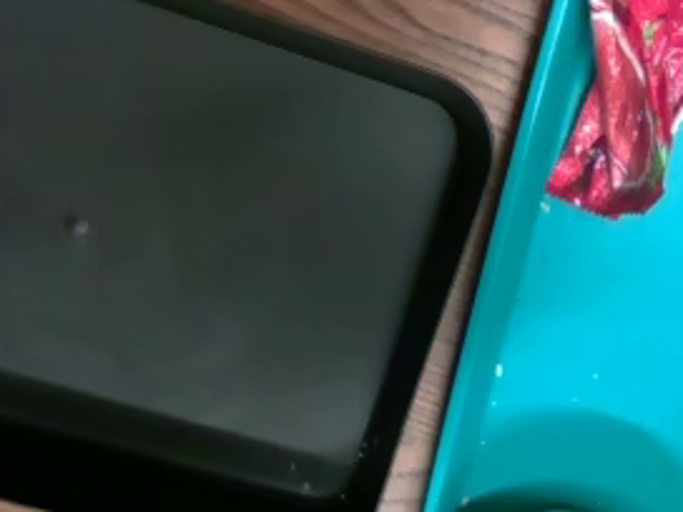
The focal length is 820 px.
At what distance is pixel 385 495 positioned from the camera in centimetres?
33.6

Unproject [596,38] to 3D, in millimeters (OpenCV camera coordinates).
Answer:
(84, -72, 264)

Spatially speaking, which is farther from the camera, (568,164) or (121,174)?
(121,174)

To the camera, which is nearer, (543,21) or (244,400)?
(543,21)

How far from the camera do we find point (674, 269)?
299 millimetres

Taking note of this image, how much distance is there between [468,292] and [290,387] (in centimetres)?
8.0

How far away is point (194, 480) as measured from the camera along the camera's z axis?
1.108 feet

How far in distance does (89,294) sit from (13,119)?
0.219ft

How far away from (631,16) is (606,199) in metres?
0.06

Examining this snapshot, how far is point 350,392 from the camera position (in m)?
0.33

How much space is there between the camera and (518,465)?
0.33m

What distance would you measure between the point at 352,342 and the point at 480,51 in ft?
0.39

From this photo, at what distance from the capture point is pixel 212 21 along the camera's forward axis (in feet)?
0.97

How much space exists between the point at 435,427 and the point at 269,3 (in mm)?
171

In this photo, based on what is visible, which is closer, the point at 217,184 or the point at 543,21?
the point at 543,21

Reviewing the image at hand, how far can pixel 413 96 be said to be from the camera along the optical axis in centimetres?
29.5

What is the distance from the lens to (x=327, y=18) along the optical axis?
11.61 inches

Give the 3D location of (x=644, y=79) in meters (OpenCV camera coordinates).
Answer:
(0.099, -0.059, 0.260)

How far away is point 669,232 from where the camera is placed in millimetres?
296

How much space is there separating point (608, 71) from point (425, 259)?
0.10m

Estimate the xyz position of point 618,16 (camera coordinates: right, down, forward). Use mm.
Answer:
(90, -78, 258)
